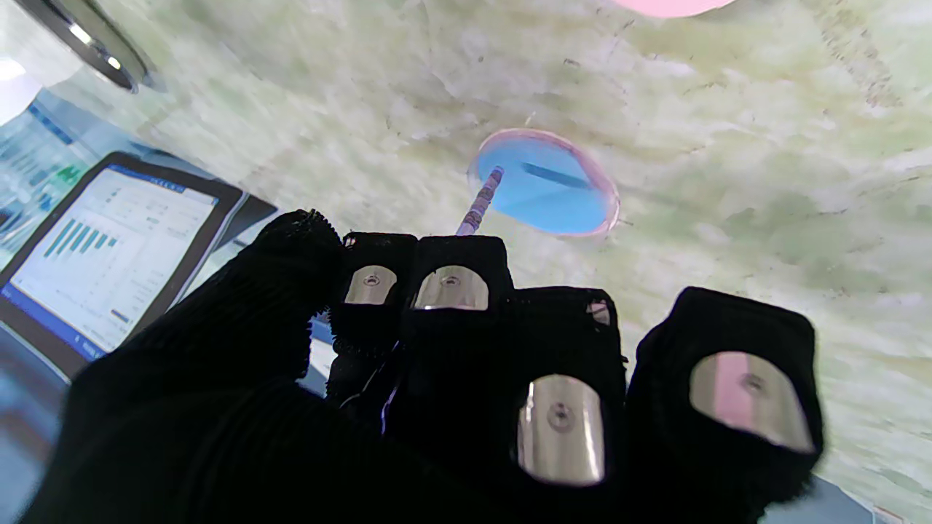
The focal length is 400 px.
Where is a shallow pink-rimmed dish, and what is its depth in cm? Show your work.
Pixel: (542, 183)
Edge pixels: (479, 149), (616, 218)
Size in pixels = √((616 − 479)² + (218 − 149)²) = 153 px
Real size ≈ 8.8 cm
Distance = focal length × real size / size in pixels = 400 × 8.8 / 153 = 23.0 cm
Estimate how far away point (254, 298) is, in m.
0.075
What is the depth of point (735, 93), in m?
0.138
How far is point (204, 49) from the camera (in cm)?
30.8
